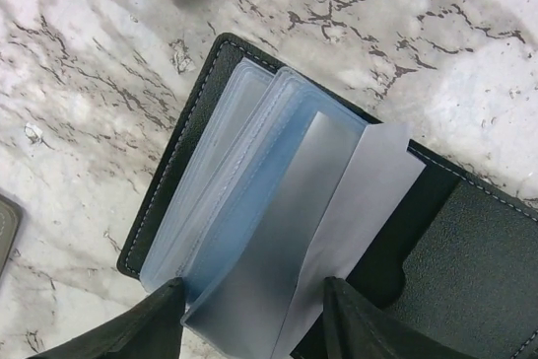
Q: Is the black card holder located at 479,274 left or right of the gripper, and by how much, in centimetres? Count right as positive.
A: 8.5
